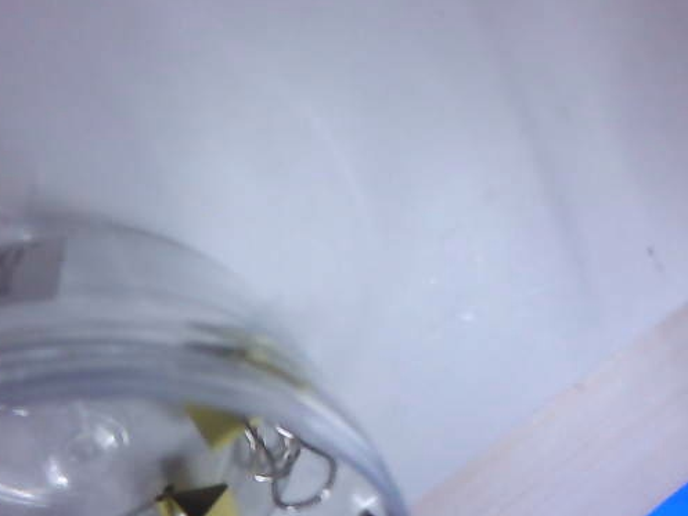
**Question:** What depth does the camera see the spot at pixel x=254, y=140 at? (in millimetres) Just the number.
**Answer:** 129

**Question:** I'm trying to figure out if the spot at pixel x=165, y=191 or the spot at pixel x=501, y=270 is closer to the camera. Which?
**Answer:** spot at pixel x=165, y=191

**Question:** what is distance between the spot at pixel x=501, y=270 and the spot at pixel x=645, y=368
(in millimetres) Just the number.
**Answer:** 151

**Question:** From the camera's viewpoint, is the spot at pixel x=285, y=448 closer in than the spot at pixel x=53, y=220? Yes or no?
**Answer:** No.

